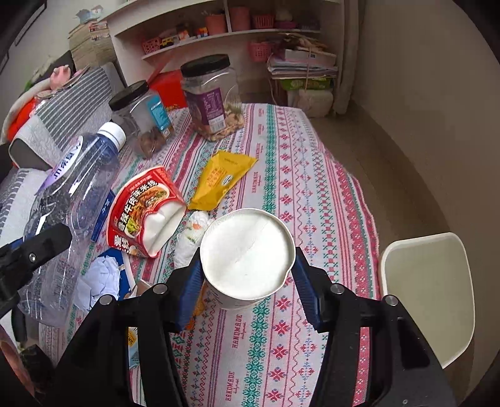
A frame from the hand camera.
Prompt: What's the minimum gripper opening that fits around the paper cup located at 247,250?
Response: approximately 5.2 cm

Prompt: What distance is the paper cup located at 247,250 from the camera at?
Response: approximately 10.0 cm

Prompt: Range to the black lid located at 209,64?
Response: approximately 26.0 cm

